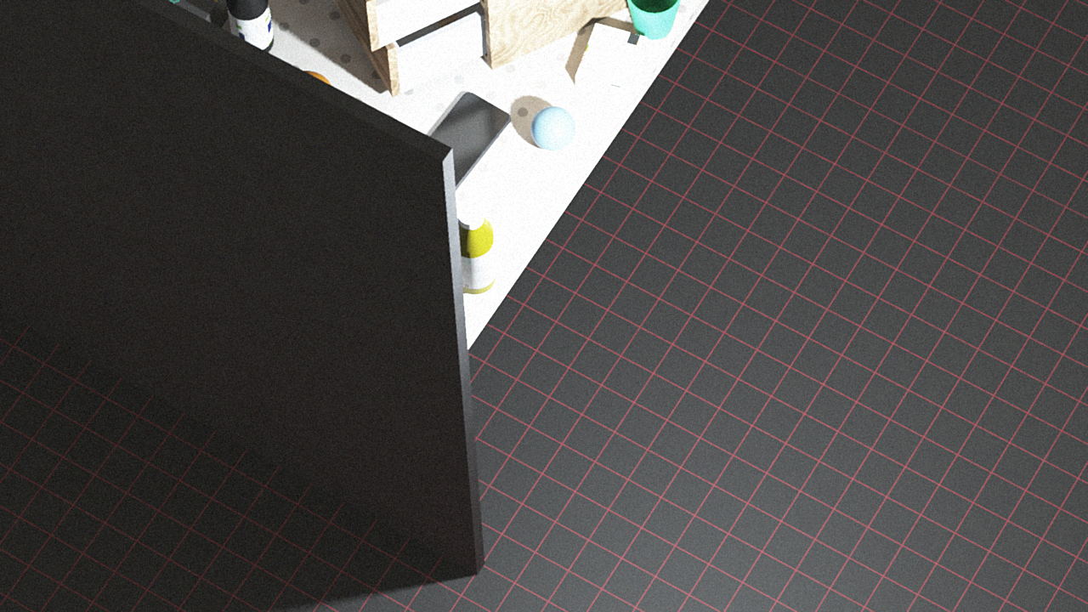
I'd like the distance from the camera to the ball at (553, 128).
about 455 cm
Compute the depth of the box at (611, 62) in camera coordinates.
about 462 cm
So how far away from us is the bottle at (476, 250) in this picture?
about 440 cm
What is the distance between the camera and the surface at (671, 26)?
about 466 cm
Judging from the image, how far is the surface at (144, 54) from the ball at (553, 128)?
about 57 cm
